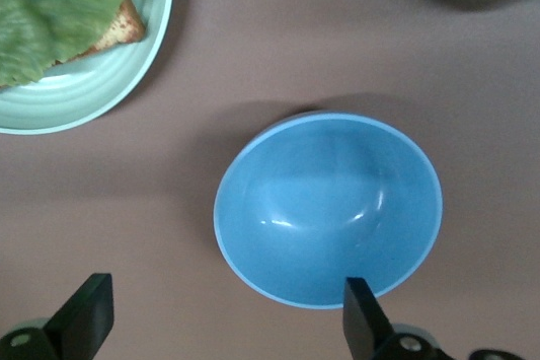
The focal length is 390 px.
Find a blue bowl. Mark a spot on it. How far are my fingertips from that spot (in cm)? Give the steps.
Where the fingertips would meet: pixel (228, 298), depth ≈ 16.4 cm
Blue bowl: pixel (329, 198), depth ≈ 28.4 cm
Ahead = object depth − fingertip depth = 28.4 − 16.4 = 12.0 cm
Right of the fingertips ≈ 6.5 cm
Down from the fingertips ≈ -2.7 cm
Straight-line distance = √(ahead² + right² + down²) = √(12.0² + 6.5² + (-2.7)²) = 13.9 cm
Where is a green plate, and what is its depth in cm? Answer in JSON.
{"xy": [80, 89], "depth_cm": 25.5}
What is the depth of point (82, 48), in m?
0.22
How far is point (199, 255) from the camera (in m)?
0.31
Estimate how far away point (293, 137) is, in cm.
26.7
